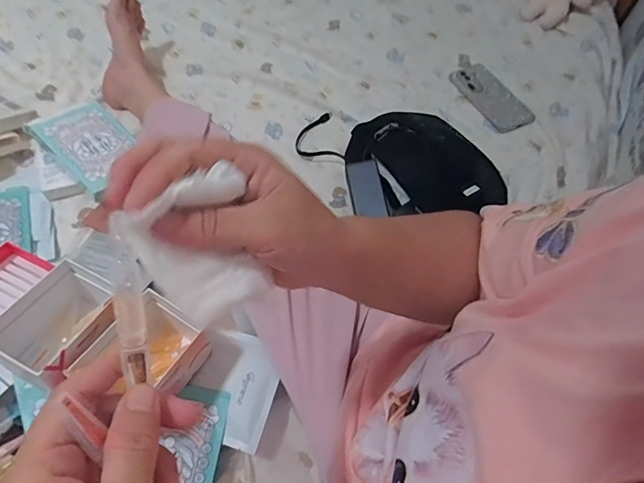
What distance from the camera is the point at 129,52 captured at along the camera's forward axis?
78.2cm

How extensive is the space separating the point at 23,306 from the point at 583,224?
563 mm

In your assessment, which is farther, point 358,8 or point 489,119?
point 358,8

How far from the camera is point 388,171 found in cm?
72.2

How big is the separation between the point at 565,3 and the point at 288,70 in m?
0.635

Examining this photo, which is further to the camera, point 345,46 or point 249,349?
point 345,46

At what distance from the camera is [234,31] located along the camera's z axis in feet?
3.089

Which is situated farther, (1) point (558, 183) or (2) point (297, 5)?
(2) point (297, 5)

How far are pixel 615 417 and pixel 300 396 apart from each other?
337mm

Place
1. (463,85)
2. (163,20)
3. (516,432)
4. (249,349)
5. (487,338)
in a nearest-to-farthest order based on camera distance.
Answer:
(516,432) < (487,338) < (249,349) < (463,85) < (163,20)

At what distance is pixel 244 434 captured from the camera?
1.659 feet

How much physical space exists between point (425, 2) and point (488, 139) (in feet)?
1.395

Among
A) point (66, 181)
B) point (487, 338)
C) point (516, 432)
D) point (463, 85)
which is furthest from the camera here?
point (463, 85)

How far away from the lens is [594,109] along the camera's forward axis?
33.66 inches

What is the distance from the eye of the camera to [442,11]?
0.998 m

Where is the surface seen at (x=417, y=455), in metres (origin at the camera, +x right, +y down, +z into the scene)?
(0.060, 0.134, 0.279)

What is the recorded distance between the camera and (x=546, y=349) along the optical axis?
9.53 inches

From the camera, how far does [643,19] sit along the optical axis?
107.8 cm

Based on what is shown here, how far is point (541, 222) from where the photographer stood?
0.302 metres

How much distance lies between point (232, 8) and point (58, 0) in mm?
383

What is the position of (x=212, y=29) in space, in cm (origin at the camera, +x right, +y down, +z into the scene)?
(-22.8, -44.2, 93.2)

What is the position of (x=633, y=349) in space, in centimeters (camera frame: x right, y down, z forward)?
(14.0, 4.9, 20.1)

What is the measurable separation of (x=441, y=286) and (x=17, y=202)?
65.7 centimetres
